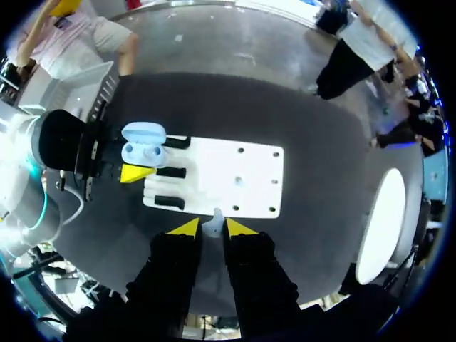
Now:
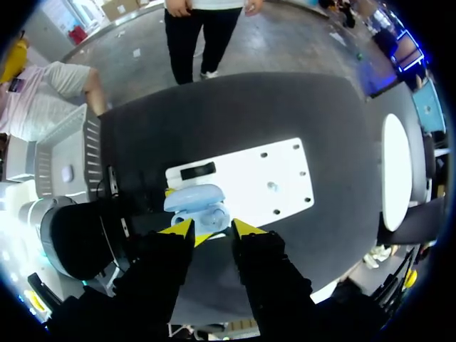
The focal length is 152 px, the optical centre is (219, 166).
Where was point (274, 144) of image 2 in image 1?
[255, 145]
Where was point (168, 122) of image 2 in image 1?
[171, 97]
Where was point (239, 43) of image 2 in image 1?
[275, 60]
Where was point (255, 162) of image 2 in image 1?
[230, 153]
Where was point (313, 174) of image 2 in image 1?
[286, 188]
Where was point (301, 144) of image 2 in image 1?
[283, 154]
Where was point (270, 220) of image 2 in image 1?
[227, 214]
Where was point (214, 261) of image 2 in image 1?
[162, 233]
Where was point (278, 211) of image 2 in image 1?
[237, 208]
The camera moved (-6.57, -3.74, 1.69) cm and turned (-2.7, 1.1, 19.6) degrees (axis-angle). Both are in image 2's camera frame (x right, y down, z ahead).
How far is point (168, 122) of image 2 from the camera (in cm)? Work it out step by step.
Same point in image 1: (171, 97)
Lens distortion: too large to triangulate
Depth by eye ≈ 29.9 cm
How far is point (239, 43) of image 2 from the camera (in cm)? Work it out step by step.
Same point in image 1: (275, 60)
Lens distortion: too large to triangulate
Depth by eye ≈ 113.5 cm
